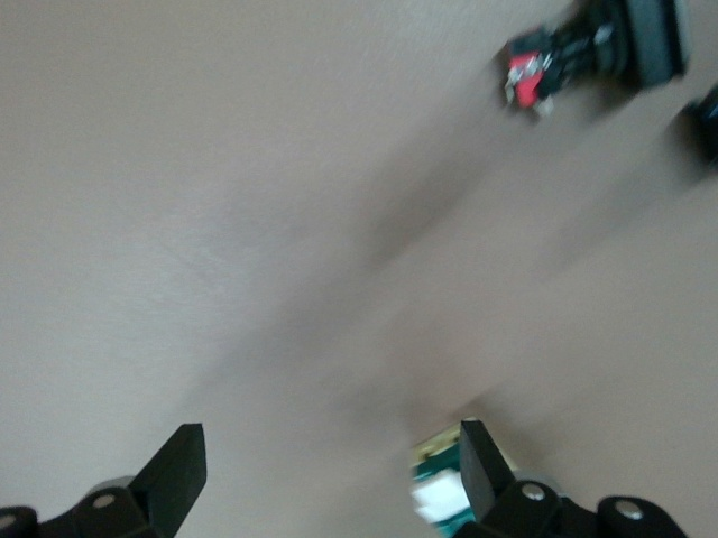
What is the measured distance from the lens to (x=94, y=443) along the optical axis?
0.984 ft

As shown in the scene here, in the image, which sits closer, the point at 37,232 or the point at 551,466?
the point at 37,232

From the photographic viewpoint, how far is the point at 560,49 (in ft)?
0.570

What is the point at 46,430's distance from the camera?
300mm

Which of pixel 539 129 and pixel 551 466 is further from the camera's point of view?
pixel 551 466

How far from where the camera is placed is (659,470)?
26.8cm

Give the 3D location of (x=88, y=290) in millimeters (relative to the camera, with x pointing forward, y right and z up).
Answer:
(256, -163, -12)

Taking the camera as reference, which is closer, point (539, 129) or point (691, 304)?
point (539, 129)

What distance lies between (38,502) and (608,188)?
0.440 metres

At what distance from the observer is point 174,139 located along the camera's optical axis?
0.724 feet

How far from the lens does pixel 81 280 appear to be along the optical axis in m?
0.254

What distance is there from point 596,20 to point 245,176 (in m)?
0.169

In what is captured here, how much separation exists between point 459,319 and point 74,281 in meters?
0.226

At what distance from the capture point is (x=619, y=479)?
27.3 centimetres

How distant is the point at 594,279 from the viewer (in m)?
0.228

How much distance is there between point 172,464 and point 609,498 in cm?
11.4

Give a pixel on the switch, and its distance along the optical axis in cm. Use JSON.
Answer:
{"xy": [440, 494], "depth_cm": 24.1}

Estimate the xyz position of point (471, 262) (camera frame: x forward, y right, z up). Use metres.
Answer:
(0.230, 0.058, 0.004)
